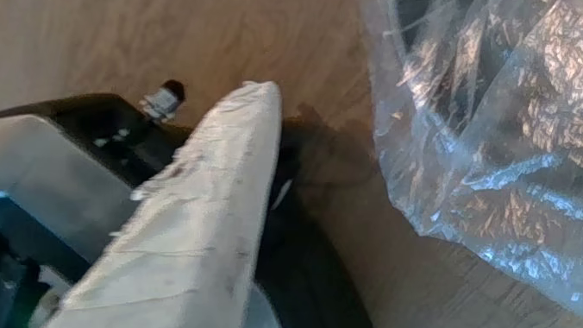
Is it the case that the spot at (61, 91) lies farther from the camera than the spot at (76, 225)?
yes
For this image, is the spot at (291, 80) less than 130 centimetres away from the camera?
yes
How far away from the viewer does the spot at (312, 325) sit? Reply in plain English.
Roughly 53.8 centimetres from the viewpoint.
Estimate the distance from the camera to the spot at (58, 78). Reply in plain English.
80.1 centimetres, roughly.
